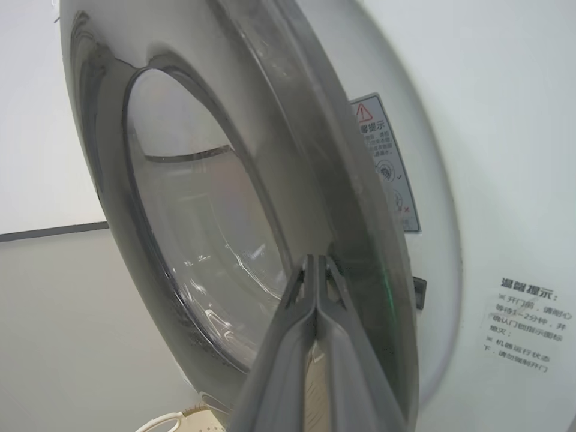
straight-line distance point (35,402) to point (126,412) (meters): 0.234
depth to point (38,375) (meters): 0.740
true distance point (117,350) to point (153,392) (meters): 0.203
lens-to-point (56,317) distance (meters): 0.955
